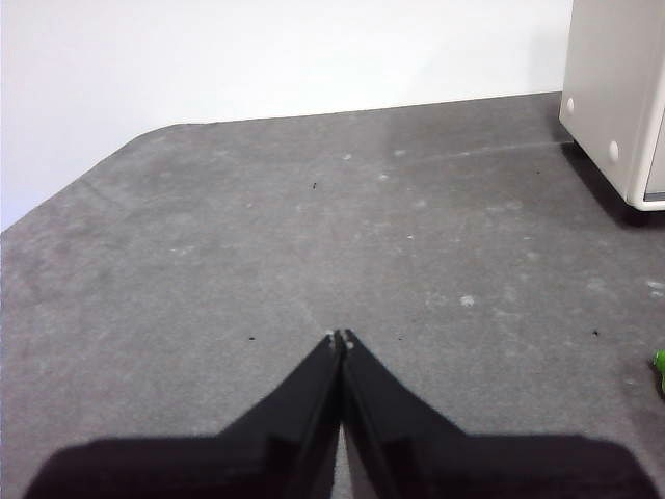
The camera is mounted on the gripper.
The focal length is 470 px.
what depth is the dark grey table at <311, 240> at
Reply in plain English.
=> Close to 433 mm.
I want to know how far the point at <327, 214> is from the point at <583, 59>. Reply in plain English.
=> Close to 278 mm.
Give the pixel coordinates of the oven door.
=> The camera can't see the oven door from here.
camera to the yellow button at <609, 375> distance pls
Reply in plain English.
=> I can't find the yellow button in this picture.
